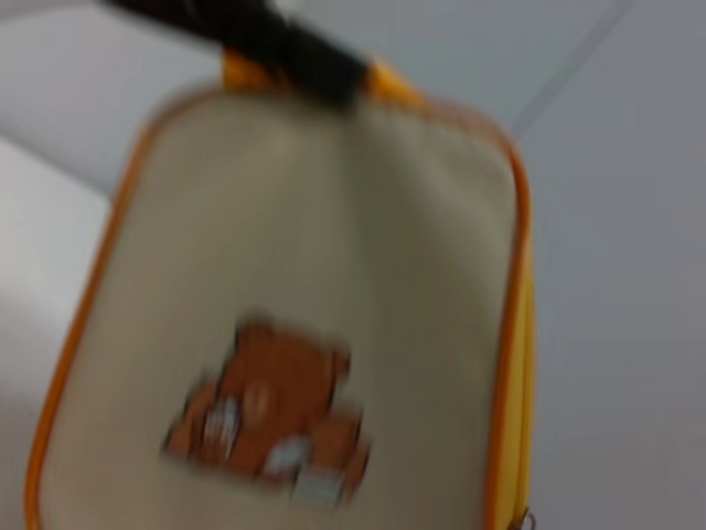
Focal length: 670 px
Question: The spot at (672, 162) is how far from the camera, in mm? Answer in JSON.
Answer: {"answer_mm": 528}

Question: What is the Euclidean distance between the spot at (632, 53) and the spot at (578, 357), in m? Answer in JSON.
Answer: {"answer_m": 0.271}

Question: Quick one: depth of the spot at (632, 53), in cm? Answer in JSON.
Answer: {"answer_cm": 58.2}

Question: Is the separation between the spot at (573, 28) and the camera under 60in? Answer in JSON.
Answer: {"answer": true}

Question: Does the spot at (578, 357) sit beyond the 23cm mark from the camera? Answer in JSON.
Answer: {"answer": true}

